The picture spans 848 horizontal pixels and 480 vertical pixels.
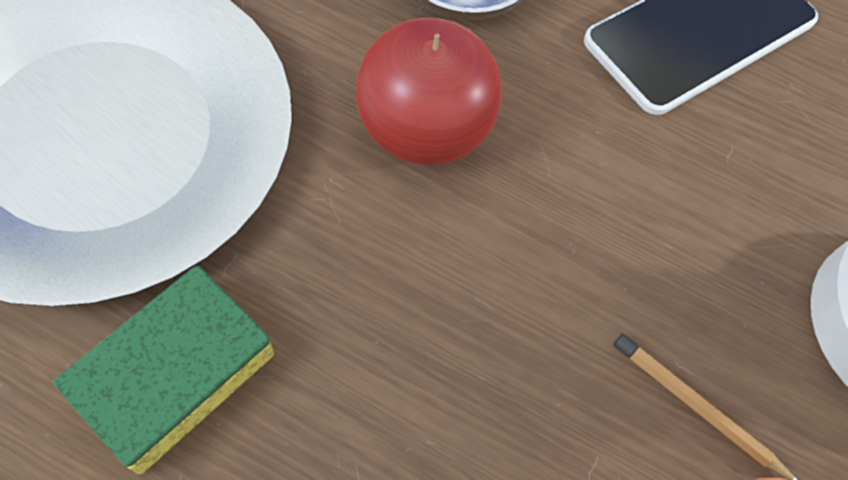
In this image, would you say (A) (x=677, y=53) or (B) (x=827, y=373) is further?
(A) (x=677, y=53)

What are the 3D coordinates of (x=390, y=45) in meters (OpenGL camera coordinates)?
(-0.018, 0.104, -0.413)

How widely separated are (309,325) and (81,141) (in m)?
0.175

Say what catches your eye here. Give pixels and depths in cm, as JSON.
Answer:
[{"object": "pencil", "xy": [701, 405], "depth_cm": 40.4}, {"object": "phone", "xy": [690, 43], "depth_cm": 51.3}]

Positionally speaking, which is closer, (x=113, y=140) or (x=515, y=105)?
(x=113, y=140)

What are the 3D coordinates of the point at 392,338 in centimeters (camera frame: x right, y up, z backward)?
(-1.7, -5.3, -41.5)

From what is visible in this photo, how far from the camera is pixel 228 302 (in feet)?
1.273

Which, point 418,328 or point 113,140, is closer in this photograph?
point 418,328

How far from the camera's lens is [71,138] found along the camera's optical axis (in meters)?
0.448

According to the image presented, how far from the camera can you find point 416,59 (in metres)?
0.404

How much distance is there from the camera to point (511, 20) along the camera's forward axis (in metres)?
0.519

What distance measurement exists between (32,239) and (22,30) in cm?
14.3

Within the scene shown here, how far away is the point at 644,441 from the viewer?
0.402 meters

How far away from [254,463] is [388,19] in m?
0.294

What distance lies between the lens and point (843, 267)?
42.0 centimetres

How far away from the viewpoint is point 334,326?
0.415m

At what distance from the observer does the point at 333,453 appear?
1.268 ft

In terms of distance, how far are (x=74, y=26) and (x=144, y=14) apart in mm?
43
